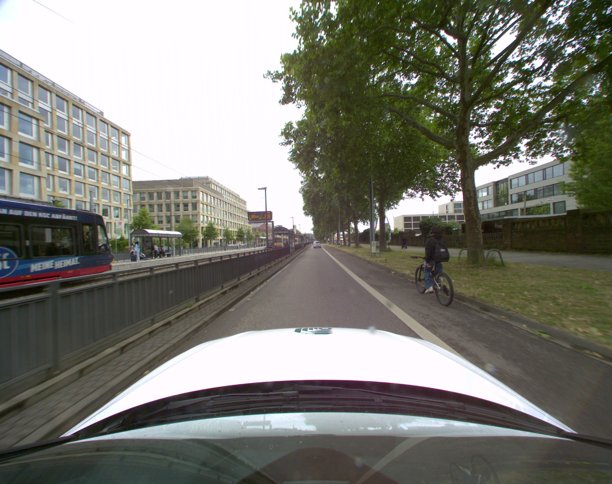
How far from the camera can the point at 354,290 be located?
22.7ft

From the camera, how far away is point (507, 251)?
657 inches

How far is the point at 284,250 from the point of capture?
779 inches

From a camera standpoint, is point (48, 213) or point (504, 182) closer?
point (48, 213)

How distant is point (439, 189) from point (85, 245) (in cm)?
2600

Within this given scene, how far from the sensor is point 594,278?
21.9 feet

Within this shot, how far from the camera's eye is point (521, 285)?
20.5 ft

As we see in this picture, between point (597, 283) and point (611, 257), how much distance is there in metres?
7.81

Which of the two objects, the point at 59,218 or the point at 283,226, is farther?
the point at 283,226

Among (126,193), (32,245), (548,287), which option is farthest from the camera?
(126,193)

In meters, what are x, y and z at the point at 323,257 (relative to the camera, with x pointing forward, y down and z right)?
(20.93, 1.52, 1.24)

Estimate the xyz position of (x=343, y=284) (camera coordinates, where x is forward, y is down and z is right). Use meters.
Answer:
(8.00, 1.50, 1.18)

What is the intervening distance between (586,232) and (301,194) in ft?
99.2

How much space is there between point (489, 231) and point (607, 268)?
13574 mm

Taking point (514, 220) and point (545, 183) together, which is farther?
point (545, 183)

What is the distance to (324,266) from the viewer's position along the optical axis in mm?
13760

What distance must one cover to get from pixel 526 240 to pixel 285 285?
1896 centimetres

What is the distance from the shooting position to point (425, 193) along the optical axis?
25525 mm

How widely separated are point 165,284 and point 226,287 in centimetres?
272

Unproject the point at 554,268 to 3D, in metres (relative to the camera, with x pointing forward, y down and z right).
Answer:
(8.48, 1.02, 9.05)

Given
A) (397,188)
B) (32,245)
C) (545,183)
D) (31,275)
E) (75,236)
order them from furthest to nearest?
(545,183), (397,188), (75,236), (32,245), (31,275)

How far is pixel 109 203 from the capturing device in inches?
2044

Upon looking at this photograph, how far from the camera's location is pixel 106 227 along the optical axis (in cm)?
1191
